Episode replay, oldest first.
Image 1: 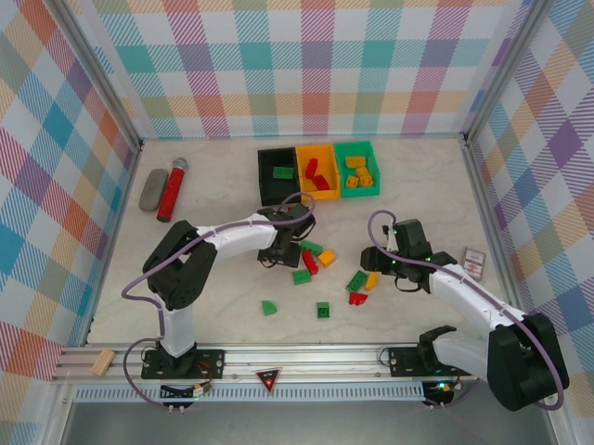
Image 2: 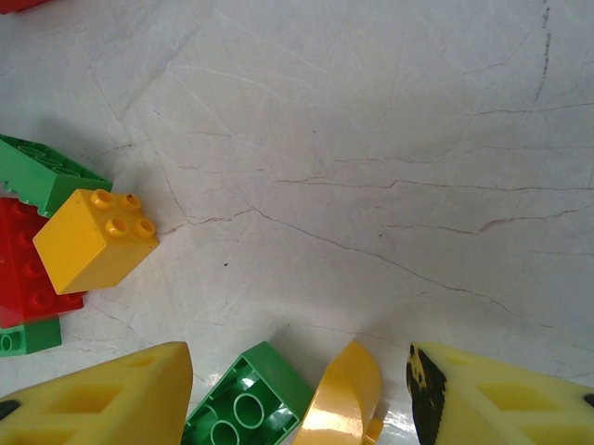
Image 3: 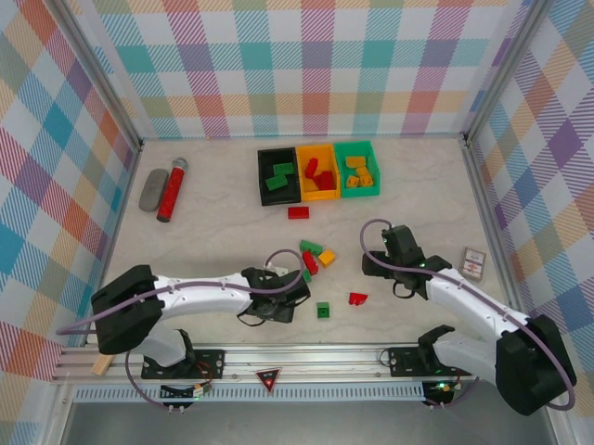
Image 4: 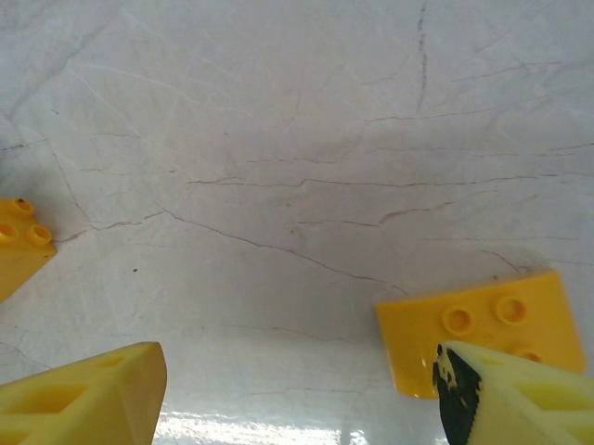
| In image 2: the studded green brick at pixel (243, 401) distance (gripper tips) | 6.1 cm |
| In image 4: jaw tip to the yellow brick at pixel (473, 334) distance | 6.0 cm |
